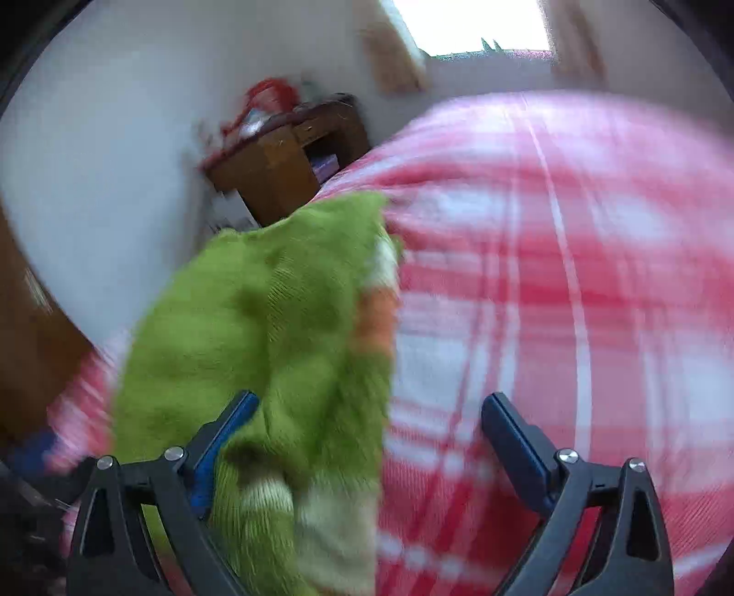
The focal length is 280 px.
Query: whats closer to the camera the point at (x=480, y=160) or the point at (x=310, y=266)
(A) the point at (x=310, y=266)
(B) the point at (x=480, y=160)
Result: A
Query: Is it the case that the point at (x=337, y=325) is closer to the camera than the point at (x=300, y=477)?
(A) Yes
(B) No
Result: B
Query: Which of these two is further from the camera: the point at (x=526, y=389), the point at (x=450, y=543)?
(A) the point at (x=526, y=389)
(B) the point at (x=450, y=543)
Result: A
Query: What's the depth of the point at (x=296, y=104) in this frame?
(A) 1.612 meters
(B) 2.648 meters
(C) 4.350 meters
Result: A
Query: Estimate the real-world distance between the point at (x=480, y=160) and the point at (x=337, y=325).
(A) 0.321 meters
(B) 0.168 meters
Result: A
